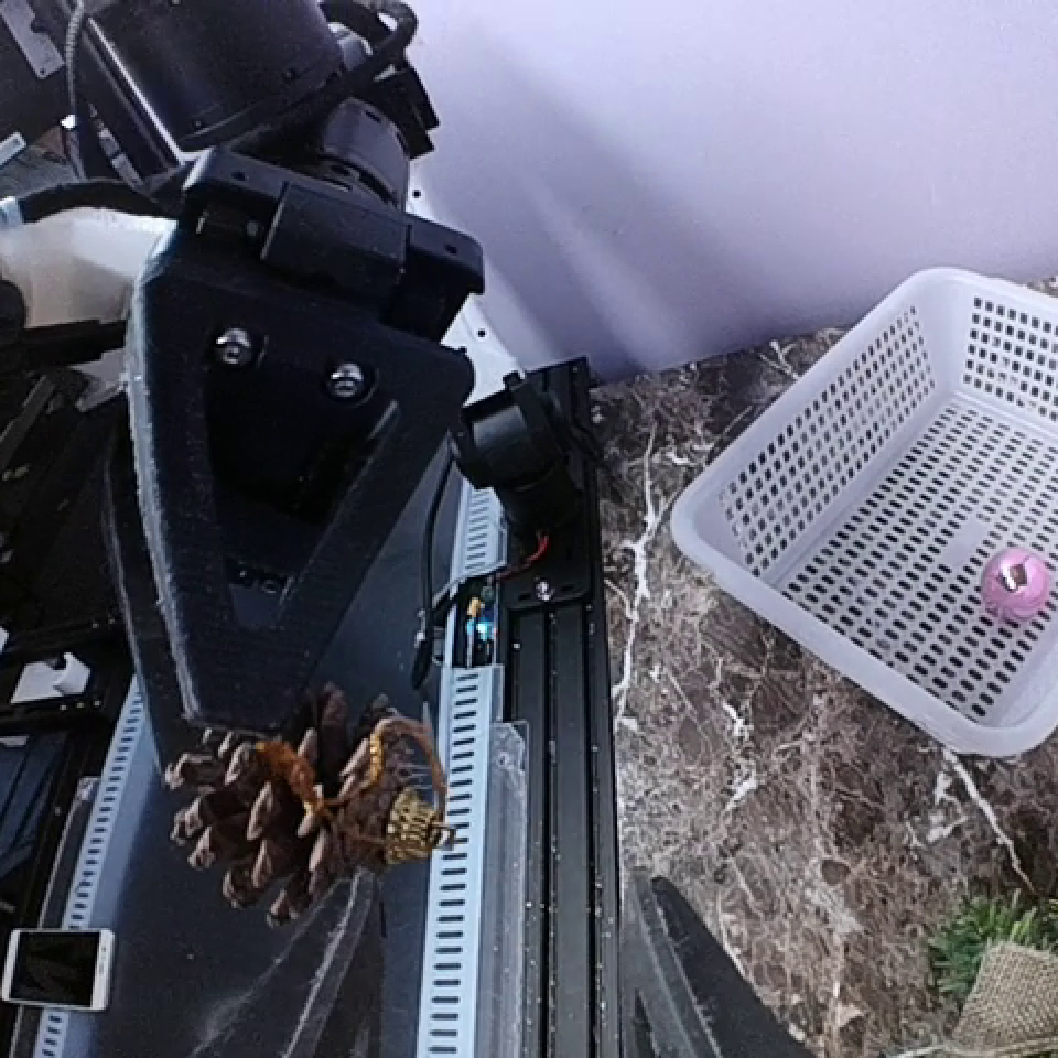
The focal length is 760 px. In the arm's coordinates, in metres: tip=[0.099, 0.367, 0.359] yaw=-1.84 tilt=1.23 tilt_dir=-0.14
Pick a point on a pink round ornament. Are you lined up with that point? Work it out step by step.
Pink round ornament: at (1017, 583)
Where the gripper would land, going straight down: (724, 1048)
Offset right in the image ≈ 0.231 m
Offset up in the image ≈ 0.222 m
Image right, in the arm's axes = (cos(yaw), sin(yaw)) = (cos(-1.84), sin(-1.84)) = (-0.266, -0.964)
Image up, in the arm's axes = (-sin(yaw), cos(yaw)) = (0.964, -0.266)
Move = offset right * image right + offset up * image up = 0.231 * (-0.266, -0.964) + 0.222 * (0.964, -0.266) = (0.153, -0.282) m
Target = tip + move = (0.099, 0.367) + (0.153, -0.282) = (0.252, 0.085) m
Distance to move = sqrt(0.153^2 + (-0.282)^2) = 0.321 m
Lined up (within 0.02 m)? 0.321 >= 0.02, so no
